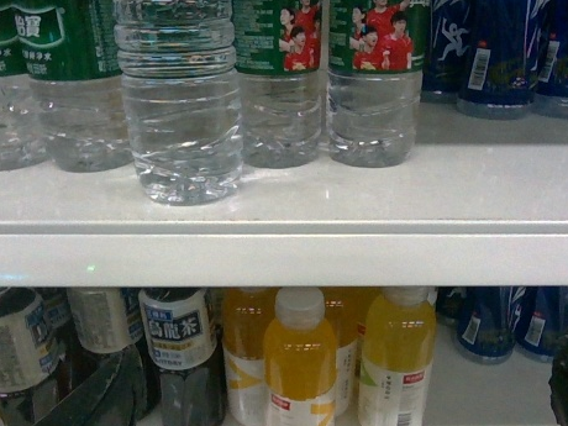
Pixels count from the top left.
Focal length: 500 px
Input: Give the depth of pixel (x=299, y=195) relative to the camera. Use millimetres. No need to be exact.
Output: 303 mm
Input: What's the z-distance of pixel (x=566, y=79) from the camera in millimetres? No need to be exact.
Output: 451 mm
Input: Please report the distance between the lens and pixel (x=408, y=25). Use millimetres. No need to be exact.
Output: 302 mm
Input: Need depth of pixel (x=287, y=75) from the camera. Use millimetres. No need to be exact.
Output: 315 mm
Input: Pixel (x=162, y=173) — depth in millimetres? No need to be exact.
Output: 287 mm
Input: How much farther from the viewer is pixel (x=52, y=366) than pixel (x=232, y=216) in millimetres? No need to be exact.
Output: 165 mm
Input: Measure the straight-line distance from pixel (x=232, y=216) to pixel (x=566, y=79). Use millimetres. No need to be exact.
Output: 358 mm
